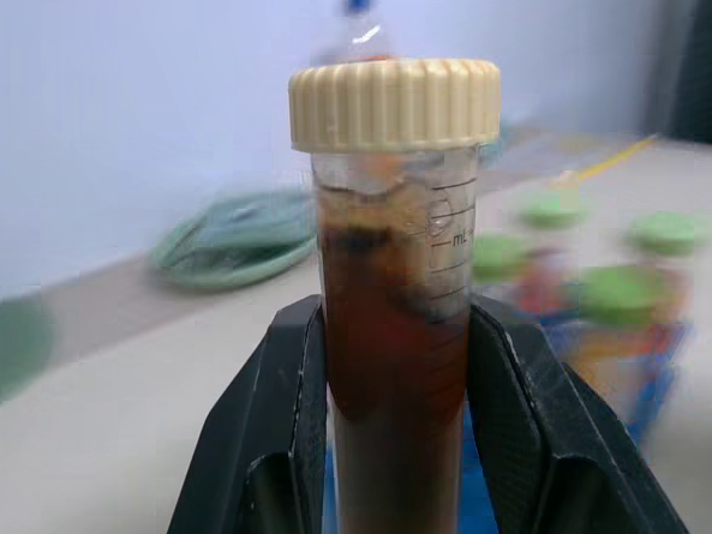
Is the separation between the point at [612, 370] and the camera under 27 centimetres?
A: Yes B: No
A
Compute the depth of the point at [444, 307] in camera coordinates.
A: 3.8 centimetres B: 7.8 centimetres
B
I'm wondering how far the point at [453, 449] is from the point at [11, 394].
A: 181.8 centimetres B: 39.3 centimetres C: 65.5 centimetres D: 109.1 centimetres
B
